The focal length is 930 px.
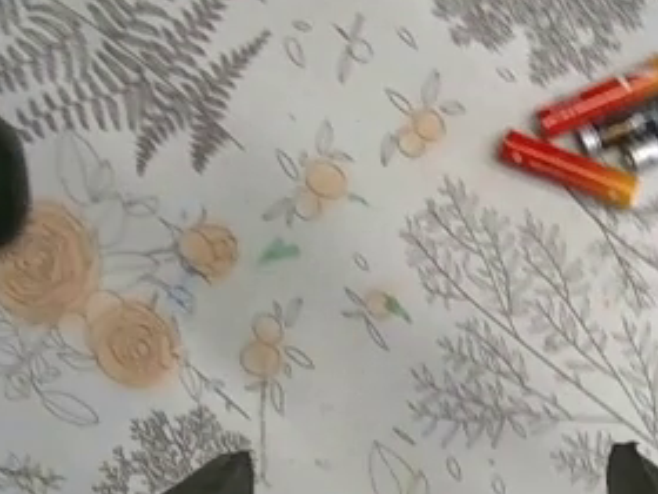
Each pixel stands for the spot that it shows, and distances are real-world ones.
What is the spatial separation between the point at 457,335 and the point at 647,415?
2.56 inches

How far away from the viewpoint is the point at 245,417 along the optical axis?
30.0cm

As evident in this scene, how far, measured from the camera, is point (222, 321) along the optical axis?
0.303m

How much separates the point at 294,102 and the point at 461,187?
2.33 inches

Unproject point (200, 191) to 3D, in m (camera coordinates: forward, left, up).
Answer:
(0.306, 0.040, 0.017)

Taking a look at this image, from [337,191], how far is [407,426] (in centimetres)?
7.8

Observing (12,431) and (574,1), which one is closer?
(574,1)

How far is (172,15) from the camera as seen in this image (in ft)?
1.016

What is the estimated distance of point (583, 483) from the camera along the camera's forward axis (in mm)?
280

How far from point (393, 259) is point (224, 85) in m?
0.077

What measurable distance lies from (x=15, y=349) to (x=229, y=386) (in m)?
0.073

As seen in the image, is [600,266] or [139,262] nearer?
[600,266]

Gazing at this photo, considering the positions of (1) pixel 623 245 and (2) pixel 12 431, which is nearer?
(1) pixel 623 245

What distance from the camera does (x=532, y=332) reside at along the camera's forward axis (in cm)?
28.5

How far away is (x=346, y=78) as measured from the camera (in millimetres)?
299

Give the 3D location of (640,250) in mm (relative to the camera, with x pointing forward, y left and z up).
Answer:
(280, -97, -1)

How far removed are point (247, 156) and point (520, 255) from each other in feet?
0.301

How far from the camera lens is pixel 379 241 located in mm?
295

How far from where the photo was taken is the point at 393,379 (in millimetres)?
292

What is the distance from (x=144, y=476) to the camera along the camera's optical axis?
305 millimetres

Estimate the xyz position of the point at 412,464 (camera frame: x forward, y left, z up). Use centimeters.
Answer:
(29.0, -2.7, -7.0)
